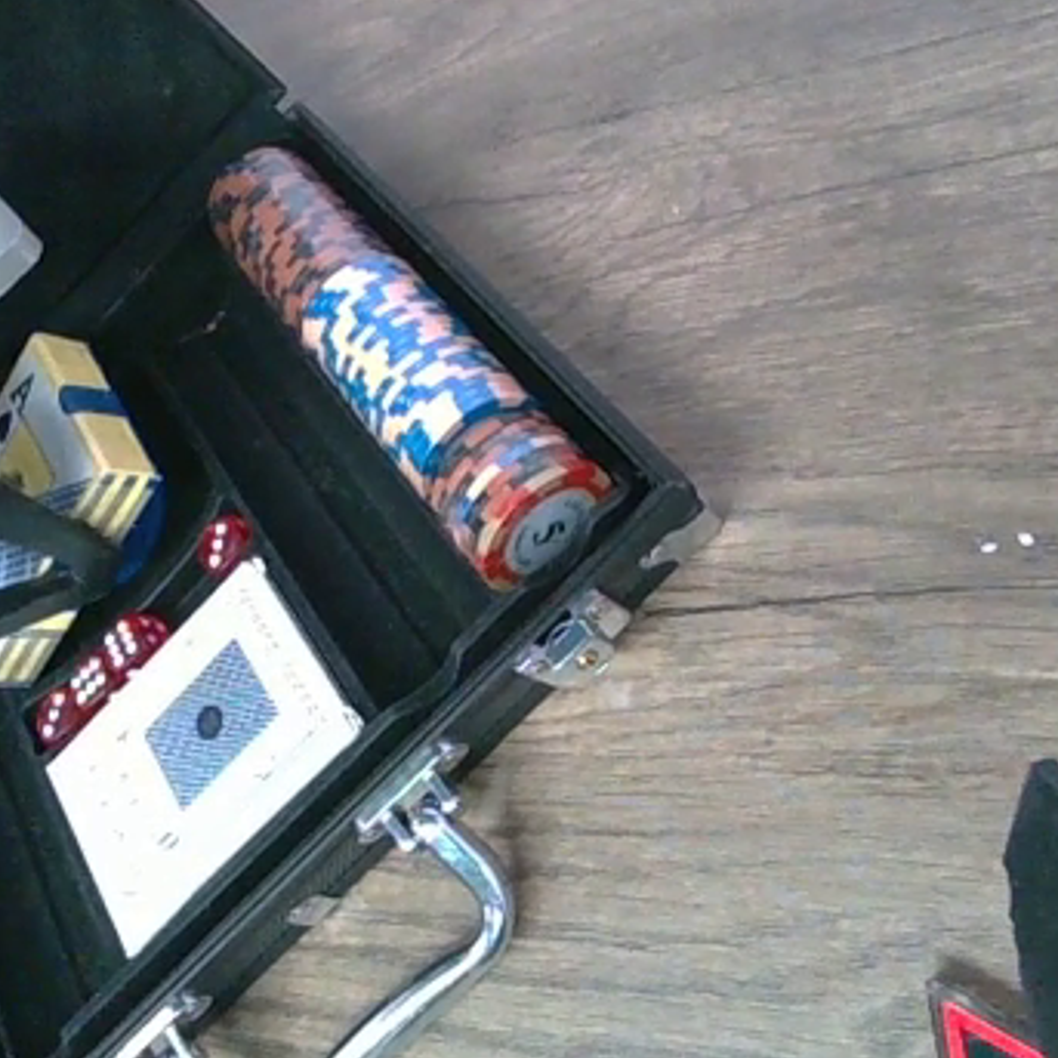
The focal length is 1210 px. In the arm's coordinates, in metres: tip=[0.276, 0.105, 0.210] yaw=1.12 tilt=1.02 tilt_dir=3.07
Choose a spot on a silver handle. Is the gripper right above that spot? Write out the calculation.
Silver handle: pixel (421, 825)
Where the gripper would land: (938, 962)
Error right in the image ≈ -0.109 m
Error up in the image ≈ 0.032 m
Image right, in the arm's axes = (cos(yaw), sin(yaw)) = (cos(1.12), sin(1.12)) = (0.436, 0.900)
Image up, in the arm's axes = (-sin(yaw), cos(yaw)) = (-0.900, 0.436)
Move = error right · image right + error up · image up = -0.109 · (0.436, 0.900) + 0.032 · (-0.900, 0.436) = (-0.076, -0.084) m
New position = tip + move = (0.276, 0.105) + (-0.076, -0.084) = (0.200, 0.021) m
Length of the move = √((-0.076)² + (-0.084)²) = 0.113 m
Lined up (within 0.02 m)? 0.113 ≥ 0.02, so no
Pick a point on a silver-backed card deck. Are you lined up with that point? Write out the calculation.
Silver-backed card deck: pixel (235, 717)
Where the gripper would land: (938, 962)
Error right in the image ≈ -0.166 m
Error up in the image ≈ 0.062 m
Image right, in the arm's axes = (cos(yaw), sin(yaw)) = (cos(1.12), sin(1.12)) = (0.436, 0.900)
Image up, in the arm's axes = (-sin(yaw), cos(yaw)) = (-0.900, 0.436)
Move = error right · image right + error up · image up = -0.166 · (0.436, 0.900) + 0.062 · (-0.900, 0.436) = (-0.128, -0.122) m
New position = tip + move = (0.276, 0.105) + (-0.128, -0.122) = (0.148, -0.017) m
Length of the move = √((-0.128)² + (-0.122)²) = 0.177 m
Lined up (within 0.02 m)? 0.177 ≥ 0.02, so no
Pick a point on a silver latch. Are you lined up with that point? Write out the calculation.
Silver latch: pixel (578, 649)
Where the gripper would land: (938, 962)
Error right in the image ≈ -0.064 m
Error up in the image ≈ 0.067 m
Image right, in the arm's axes = (cos(yaw), sin(yaw)) = (cos(1.12), sin(1.12)) = (0.436, 0.900)
Image up, in the arm's axes = (-sin(yaw), cos(yaw)) = (-0.900, 0.436)
Move = error right · image right + error up · image up = -0.064 · (0.436, 0.900) + 0.067 · (-0.900, 0.436) = (-0.088, -0.028) m
New position = tip + move = (0.276, 0.105) + (-0.088, -0.028) = (0.188, 0.077) m
Length of the move = √((-0.088)² + (-0.028)²) = 0.092 m
Lined up (within 0.02 m)? 0.092 ≥ 0.02, so no
